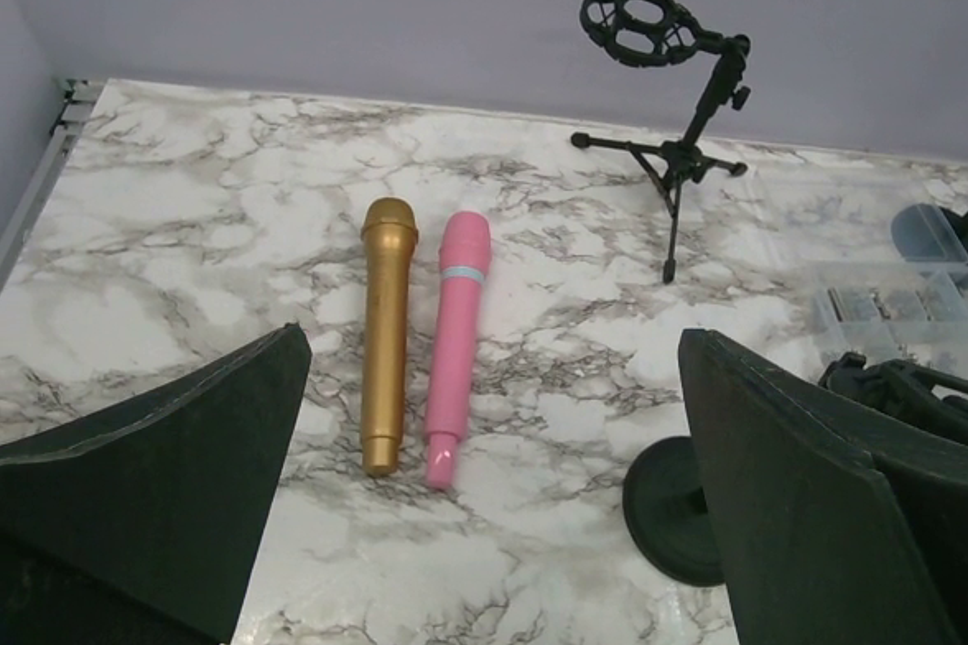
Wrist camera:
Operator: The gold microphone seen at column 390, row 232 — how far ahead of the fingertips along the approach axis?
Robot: about 287 millimeters
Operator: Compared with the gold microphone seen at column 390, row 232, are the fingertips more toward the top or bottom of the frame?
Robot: bottom
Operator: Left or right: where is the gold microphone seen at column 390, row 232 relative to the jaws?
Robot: left
